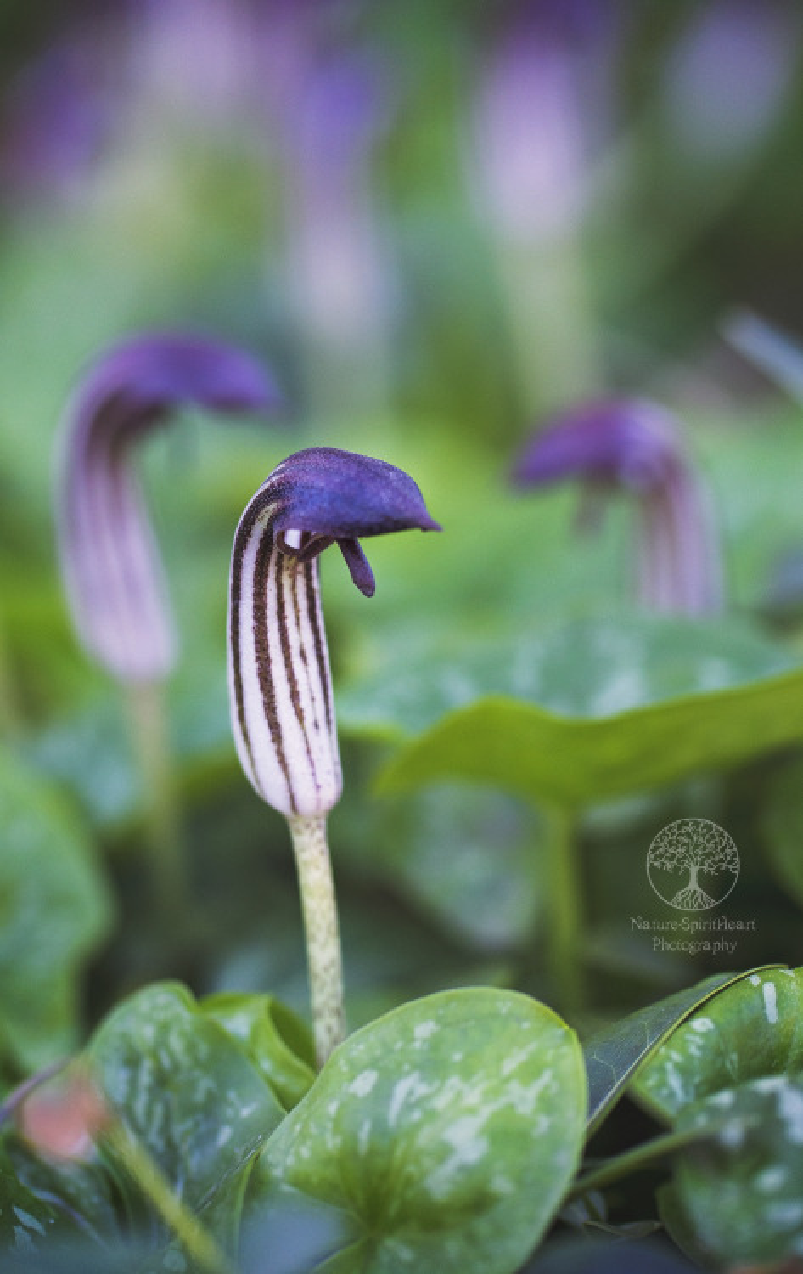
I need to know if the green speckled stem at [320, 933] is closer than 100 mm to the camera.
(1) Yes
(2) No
(2)
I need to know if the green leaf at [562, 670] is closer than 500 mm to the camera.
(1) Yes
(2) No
(1)
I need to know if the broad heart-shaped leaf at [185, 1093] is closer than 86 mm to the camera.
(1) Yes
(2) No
(2)
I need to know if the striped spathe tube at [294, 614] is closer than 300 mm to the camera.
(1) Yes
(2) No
(1)
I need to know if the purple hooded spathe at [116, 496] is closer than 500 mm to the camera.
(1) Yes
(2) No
(1)
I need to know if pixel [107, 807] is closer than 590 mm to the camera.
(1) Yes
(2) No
(1)
